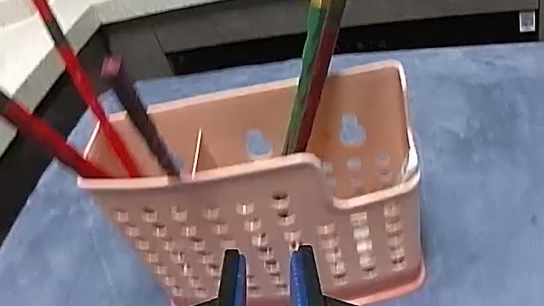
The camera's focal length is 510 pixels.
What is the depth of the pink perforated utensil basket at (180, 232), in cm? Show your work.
True size ~ 17.7 cm
Opposite edges: (120, 230), (419, 174)
Size in pixels = sqrt((419 - 120)**2 + (230 - 174)**2) = 304 px
Distance = focal length * true size / size in pixels = 510 * 17.7 / 304 = 29.7 cm
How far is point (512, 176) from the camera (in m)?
0.37
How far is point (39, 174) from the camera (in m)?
0.64
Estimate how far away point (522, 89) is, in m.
0.44
